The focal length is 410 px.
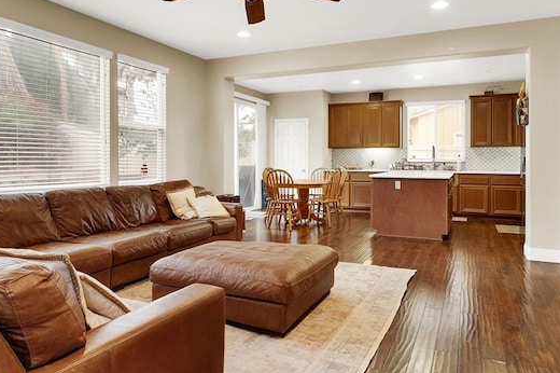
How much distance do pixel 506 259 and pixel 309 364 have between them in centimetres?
338

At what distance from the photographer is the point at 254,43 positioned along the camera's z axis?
5536 mm

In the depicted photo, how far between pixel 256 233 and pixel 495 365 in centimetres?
438

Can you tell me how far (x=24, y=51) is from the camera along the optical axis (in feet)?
12.7

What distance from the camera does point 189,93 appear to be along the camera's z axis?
6.07 m

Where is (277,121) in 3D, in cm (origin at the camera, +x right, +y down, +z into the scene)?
(-6, -149, 940)

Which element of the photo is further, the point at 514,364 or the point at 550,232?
the point at 550,232

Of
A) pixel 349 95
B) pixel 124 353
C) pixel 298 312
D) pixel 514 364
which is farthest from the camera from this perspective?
pixel 349 95

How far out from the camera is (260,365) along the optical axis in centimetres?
214

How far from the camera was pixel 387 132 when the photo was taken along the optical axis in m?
8.79

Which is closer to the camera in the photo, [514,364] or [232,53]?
[514,364]

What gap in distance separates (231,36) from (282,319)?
12.9 feet

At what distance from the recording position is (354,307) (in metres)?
2.99

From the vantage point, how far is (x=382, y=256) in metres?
4.68

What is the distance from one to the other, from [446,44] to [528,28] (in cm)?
85

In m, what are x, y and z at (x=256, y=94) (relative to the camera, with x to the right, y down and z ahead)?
(-0.51, -2.00, 8.93)

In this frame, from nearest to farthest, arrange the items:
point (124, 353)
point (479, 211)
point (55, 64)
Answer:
1. point (124, 353)
2. point (55, 64)
3. point (479, 211)

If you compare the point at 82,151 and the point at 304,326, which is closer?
the point at 304,326

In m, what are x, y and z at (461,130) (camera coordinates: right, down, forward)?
(3.74, -1.14, 8.46)

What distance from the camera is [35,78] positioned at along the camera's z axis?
3.96m

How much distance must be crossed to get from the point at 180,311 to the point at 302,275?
130cm

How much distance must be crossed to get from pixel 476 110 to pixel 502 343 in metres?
6.72

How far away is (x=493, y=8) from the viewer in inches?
167
